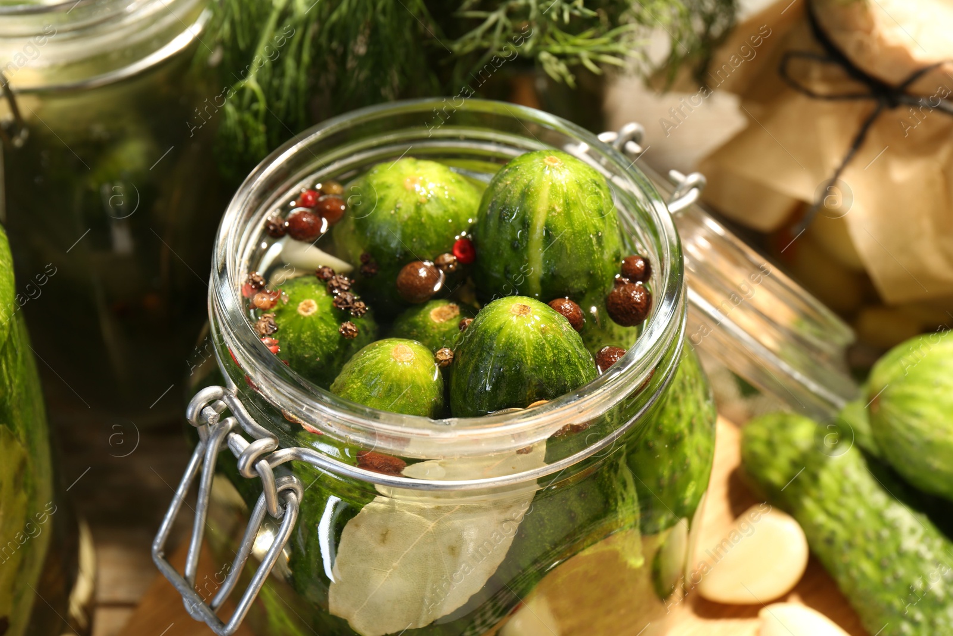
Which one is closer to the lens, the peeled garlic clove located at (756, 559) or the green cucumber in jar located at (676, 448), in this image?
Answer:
The green cucumber in jar.
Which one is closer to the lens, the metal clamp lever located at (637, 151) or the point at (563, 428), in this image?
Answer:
The point at (563, 428).
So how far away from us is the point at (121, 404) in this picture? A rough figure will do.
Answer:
Approx. 37 centimeters.
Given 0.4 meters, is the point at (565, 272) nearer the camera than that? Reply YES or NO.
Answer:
YES.
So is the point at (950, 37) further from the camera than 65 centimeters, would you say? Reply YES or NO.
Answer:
NO.
